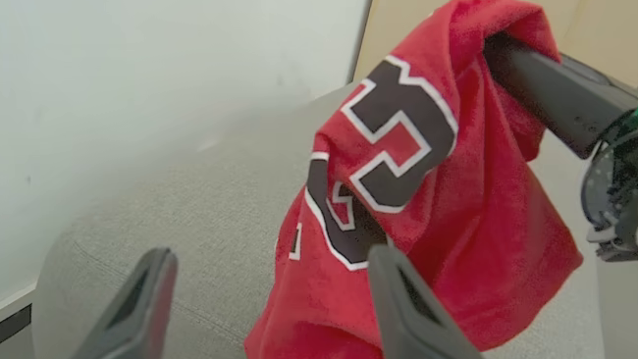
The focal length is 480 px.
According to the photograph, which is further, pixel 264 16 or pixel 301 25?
pixel 301 25

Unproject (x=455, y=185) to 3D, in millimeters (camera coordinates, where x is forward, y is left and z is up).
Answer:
(206, -56, -3)

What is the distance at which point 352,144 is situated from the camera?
18.8cm

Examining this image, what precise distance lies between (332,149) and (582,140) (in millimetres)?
104

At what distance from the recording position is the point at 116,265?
1.433 ft

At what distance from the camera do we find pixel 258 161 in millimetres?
622

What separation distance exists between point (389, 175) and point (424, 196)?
0.86 inches

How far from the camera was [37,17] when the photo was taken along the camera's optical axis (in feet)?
1.972

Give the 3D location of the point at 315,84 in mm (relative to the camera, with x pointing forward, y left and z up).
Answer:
(1576, 14, 301)

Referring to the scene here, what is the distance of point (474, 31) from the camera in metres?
0.195

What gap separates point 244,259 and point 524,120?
296 mm

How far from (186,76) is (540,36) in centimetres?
82.1

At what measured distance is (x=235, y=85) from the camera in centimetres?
112.2

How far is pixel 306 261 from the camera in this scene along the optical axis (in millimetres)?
192

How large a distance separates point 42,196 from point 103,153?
0.131 metres

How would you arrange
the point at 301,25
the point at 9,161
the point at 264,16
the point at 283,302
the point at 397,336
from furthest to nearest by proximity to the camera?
the point at 301,25 → the point at 264,16 → the point at 9,161 → the point at 283,302 → the point at 397,336

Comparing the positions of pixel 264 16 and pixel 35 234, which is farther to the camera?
pixel 264 16

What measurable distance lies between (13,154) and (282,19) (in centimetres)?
77.1

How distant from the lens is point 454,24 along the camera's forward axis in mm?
196

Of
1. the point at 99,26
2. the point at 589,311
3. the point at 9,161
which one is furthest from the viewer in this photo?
the point at 99,26

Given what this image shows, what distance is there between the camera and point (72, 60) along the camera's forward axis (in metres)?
0.673

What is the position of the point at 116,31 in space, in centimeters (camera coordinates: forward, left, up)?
(73.5, 31.6, 23.2)
